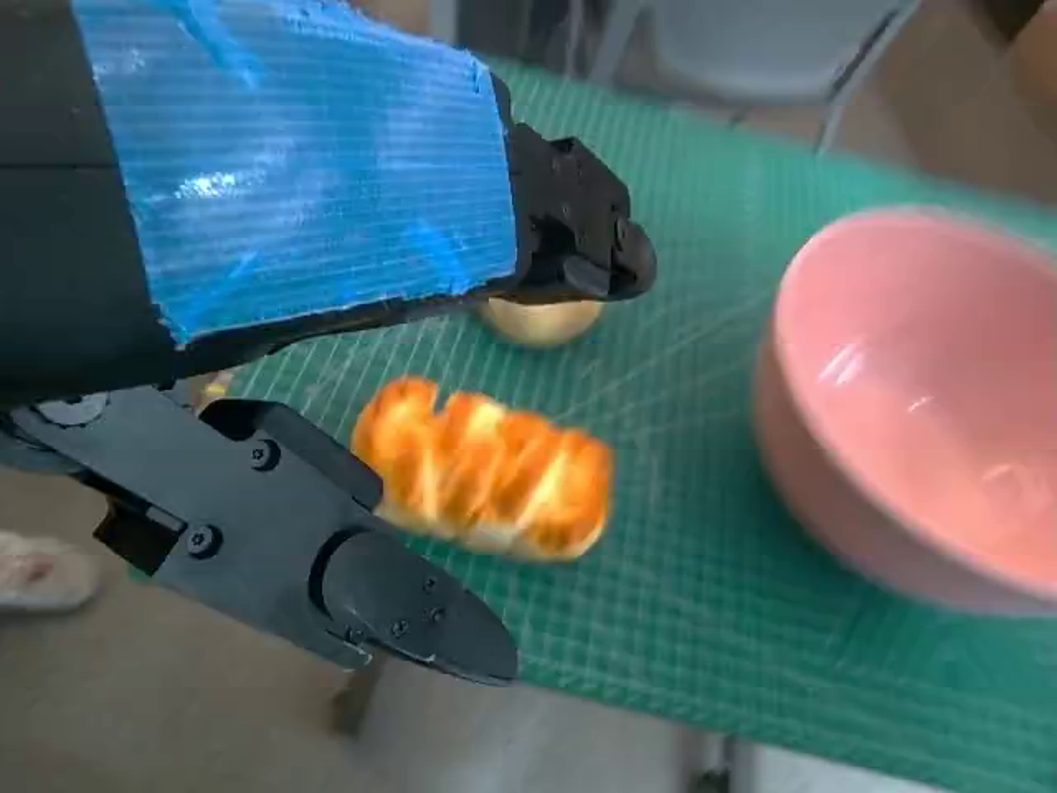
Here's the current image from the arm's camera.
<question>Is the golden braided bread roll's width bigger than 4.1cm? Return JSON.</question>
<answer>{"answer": true}</answer>
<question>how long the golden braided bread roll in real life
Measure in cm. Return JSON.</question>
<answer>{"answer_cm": 10.3}</answer>
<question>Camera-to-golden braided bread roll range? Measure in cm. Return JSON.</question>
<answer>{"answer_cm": 23.9}</answer>
